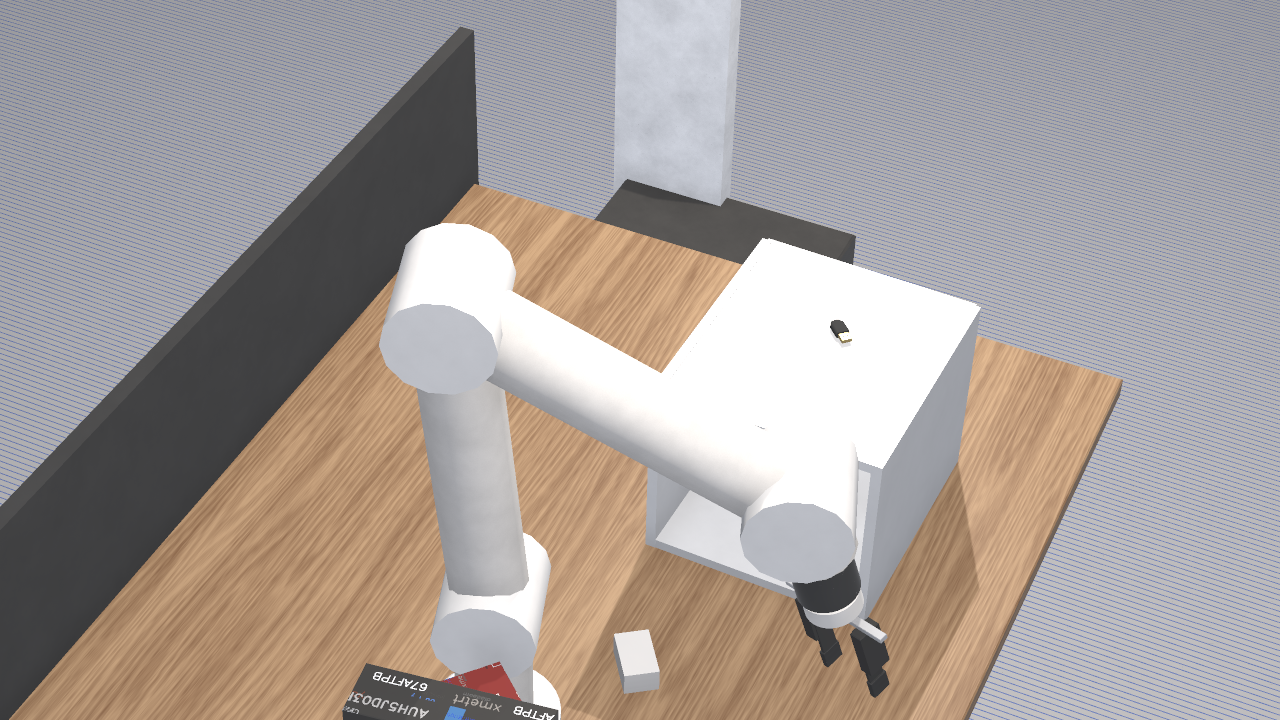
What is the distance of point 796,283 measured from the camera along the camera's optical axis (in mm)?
2666

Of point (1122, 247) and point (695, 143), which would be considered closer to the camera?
point (695, 143)

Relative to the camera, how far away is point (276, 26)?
16.877 feet

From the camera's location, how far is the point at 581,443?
2.81 meters

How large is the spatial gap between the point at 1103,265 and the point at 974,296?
280mm

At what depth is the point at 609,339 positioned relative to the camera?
2950 millimetres

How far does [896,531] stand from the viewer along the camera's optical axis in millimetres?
2601

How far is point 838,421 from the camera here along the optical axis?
2.49 metres

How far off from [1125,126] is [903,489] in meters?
2.55

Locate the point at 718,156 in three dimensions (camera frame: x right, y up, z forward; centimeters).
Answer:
(12.1, 31.3, 362.9)

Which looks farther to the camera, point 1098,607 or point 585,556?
point 1098,607

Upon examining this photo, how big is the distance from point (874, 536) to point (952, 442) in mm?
268

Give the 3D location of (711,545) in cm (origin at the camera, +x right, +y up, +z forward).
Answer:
(8.1, -20.9, 266.6)

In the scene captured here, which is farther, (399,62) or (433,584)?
(399,62)

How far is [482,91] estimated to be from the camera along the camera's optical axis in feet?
16.32

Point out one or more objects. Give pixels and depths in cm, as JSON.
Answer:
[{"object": "plug", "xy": [840, 331], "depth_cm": 259.2}]

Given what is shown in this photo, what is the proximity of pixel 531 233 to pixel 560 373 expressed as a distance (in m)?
1.04

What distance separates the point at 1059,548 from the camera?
399.3 centimetres
